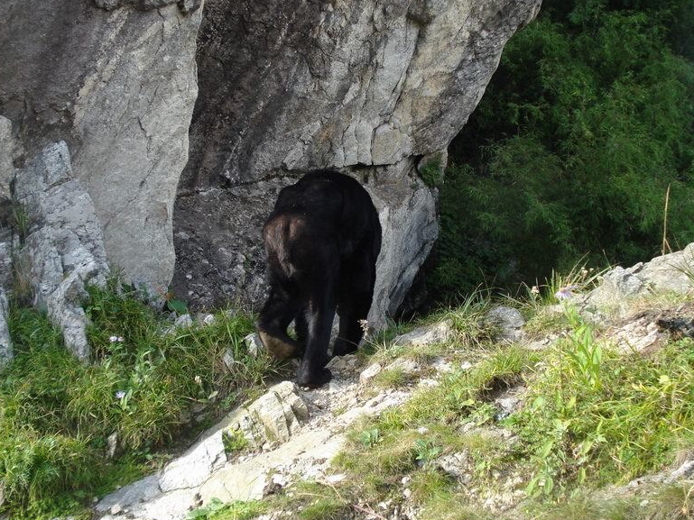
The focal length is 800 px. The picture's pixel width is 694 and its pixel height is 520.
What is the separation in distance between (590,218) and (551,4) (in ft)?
17.2

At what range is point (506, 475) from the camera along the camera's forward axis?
4022 millimetres

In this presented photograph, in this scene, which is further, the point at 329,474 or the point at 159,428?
the point at 159,428

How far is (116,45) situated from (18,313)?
8.97 ft

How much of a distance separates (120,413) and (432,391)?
1984mm

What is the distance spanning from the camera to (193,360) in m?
5.57

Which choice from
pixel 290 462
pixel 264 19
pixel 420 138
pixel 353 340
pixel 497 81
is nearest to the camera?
pixel 290 462

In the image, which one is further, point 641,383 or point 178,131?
point 178,131

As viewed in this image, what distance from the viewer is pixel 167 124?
777 cm

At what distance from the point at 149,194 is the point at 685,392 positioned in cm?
536

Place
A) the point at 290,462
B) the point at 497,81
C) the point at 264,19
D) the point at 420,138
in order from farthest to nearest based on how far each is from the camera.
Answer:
1. the point at 497,81
2. the point at 420,138
3. the point at 264,19
4. the point at 290,462

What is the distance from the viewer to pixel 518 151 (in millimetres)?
12198

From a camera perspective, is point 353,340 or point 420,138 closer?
point 353,340

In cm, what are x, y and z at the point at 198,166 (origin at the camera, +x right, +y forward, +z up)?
(-171, 921, 108)

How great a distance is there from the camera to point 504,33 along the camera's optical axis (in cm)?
1015

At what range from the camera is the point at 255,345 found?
588cm

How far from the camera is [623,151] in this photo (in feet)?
37.5

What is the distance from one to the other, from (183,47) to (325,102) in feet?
7.19

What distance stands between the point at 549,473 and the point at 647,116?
1057 centimetres

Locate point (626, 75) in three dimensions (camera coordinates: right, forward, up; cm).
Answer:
(460, 1336, 304)

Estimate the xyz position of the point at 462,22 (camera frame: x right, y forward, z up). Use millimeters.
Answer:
(1397, 9775, 2874)

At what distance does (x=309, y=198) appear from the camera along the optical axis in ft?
19.8

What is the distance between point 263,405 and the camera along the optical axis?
5205 millimetres
